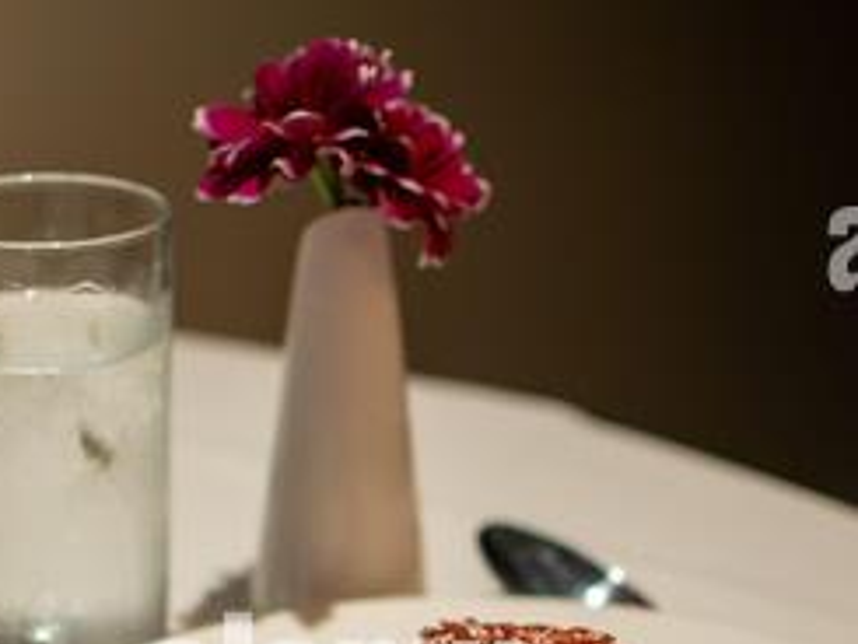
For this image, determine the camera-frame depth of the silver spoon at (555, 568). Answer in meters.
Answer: 0.869 m.
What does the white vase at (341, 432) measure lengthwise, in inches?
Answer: I'd guess 4.4 in.
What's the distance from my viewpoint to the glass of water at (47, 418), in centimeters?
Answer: Roughly 78.7 cm.
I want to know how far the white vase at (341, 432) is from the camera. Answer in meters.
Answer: Estimated at 0.845 m.
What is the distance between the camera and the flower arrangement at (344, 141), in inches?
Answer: 31.8 in, roughly.
